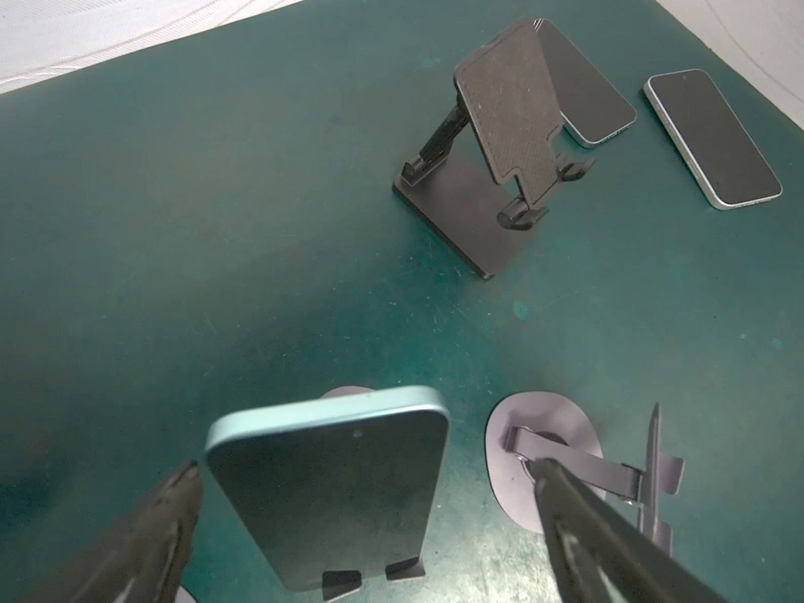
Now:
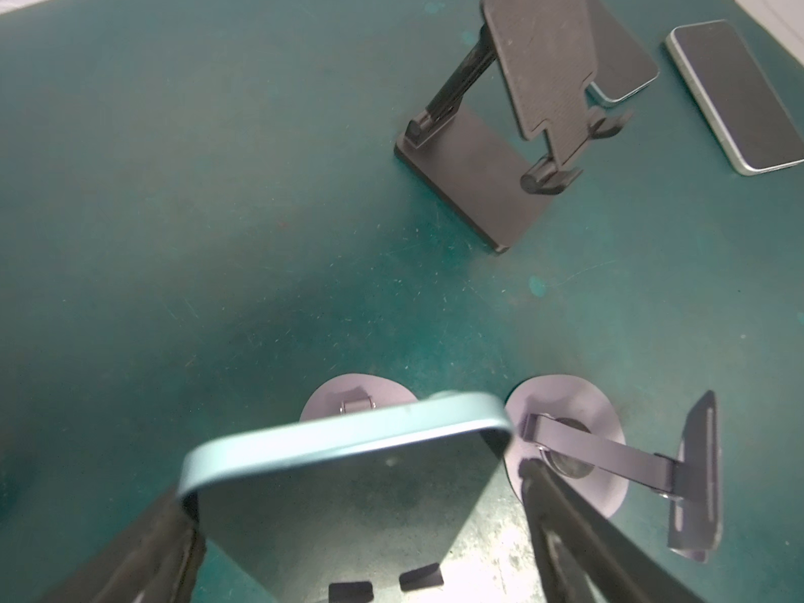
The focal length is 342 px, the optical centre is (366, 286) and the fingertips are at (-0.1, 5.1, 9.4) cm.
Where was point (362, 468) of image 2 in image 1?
[336, 439]
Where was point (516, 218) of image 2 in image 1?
[500, 249]
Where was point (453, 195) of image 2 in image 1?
[444, 228]
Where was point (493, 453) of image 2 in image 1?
[440, 435]
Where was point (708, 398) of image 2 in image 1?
[655, 409]
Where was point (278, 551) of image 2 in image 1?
[277, 516]
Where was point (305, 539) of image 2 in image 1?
[299, 509]
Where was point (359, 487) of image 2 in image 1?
[338, 459]
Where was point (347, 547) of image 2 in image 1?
[335, 524]
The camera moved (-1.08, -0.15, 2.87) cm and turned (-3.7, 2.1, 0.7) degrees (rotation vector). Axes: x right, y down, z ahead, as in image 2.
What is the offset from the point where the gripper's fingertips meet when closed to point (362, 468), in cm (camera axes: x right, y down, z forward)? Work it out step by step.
Match in image 1: (336, 439)
Lens distortion: small
Without the rotation = (336, 439) rotated by (3.7, -2.1, -0.7) degrees = (326, 414)
Disparity in y = 414 − 468 = -54 px
Pixels from centre = 414 − 286 = 128 px
Depth = (focal length × move down − pixels from centre × move ahead) / disparity = (342 × (-0.15) − 128 × 2.87) / (-54) = (-51.3 − 367.36) / (-54) = -418.66 / (-54) = 7.8 cm
Right of the camera ≈ -0.1 cm
Down from the camera ≈ 3.9 cm
Offset = (right, down, depth) − fingertips = (-0.1, 3.9, 7.8) − (-0.1, 5.1, 9.4) = (0.0, -1.2, -1.6) cm
If I closed now, would that point be between the fingertips? no
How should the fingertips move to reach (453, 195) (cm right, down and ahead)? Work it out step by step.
Match in image 1: (444, 228)
Lens distortion: small
Without the rotation = (444, 228) rotated by (3.7, -2.1, -0.7) degrees = (431, 205)
Disparity in x = 431 − 453 = -22 px
Pixels from centre = 431 − 366 = 65 px
Depth = (focal length × move right − pixels from centre × move ahead) / disparity = (342 × (-1.08) − 65 × 2.87) / (-22) = (-369.36 − 186.55) / (-22) = -555.91 / (-22) = 25.3 cm
Right of the camera ≈ 6.5 cm
Down from the camera ≈ -6.3 cm
Offset = (right, down, depth) − fingertips = (6.5, -6.3, 25.3) − (-0.1, 5.1, 9.4) = (6.6, -11.4, 15.9) cm
If I closed now, would that point be between the fingertips? no
